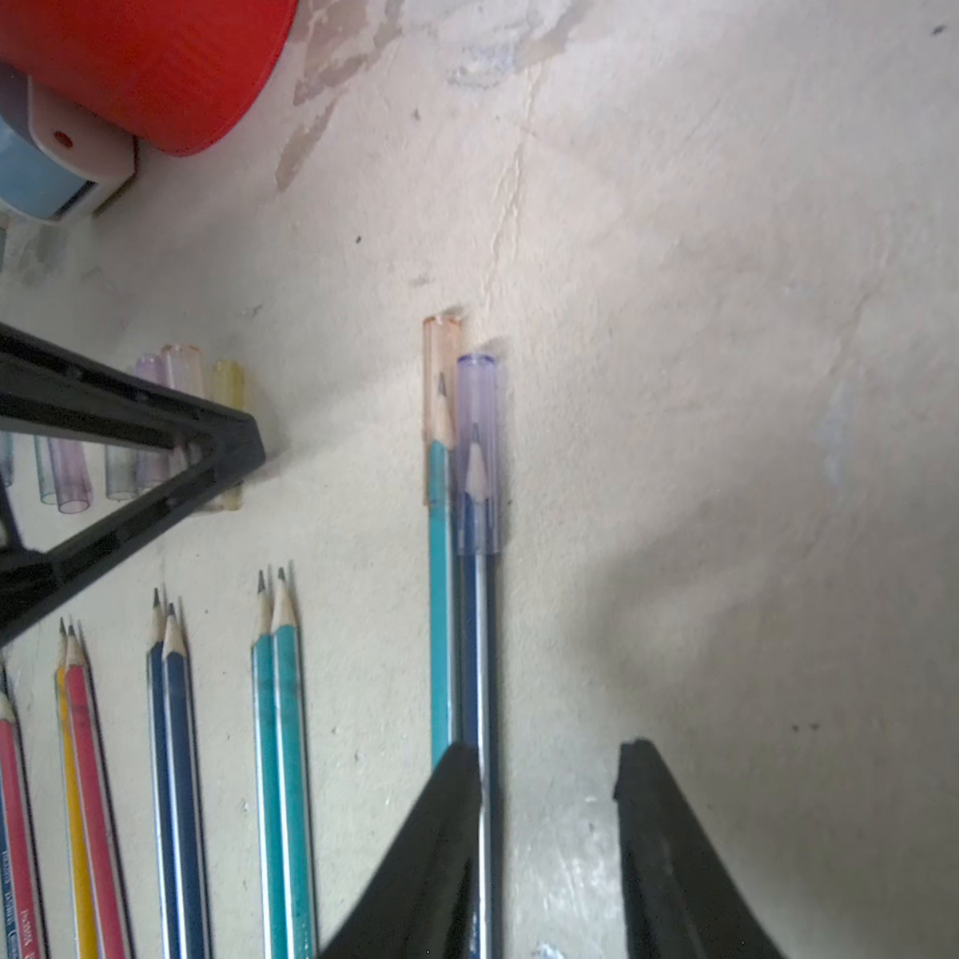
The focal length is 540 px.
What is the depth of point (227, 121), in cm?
20.5
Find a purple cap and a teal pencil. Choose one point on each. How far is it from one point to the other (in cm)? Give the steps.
Purple cap: at (475, 368), depth ≈ 14.6 cm
Teal pencil: at (284, 621), depth ≈ 16.4 cm
Gap across the image ≈ 9.2 cm
Depth gap = 16.4 - 14.6 = 1.8 cm
Distance = sqrt(gap across the image^2 + depth gap^2) = sqrt(9.2^2 + 1.8^2) = 9.4 cm
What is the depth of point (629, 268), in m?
0.13
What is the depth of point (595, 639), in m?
0.13
